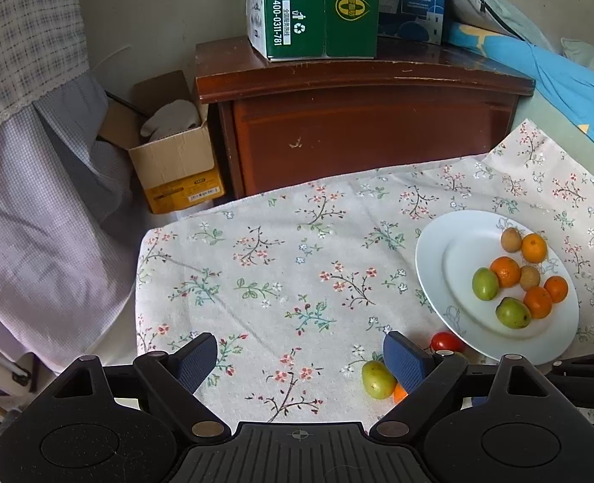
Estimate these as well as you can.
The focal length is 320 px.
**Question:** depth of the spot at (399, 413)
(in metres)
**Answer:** 0.062 metres

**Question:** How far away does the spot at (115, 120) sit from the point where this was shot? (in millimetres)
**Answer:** 465 millimetres

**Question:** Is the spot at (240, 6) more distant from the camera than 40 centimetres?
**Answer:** yep

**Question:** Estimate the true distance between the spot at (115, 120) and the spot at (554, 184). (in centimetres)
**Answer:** 72.9 centimetres

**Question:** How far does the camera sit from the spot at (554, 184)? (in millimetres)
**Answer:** 354 millimetres

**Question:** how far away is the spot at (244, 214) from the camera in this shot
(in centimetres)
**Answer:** 36.3 centimetres

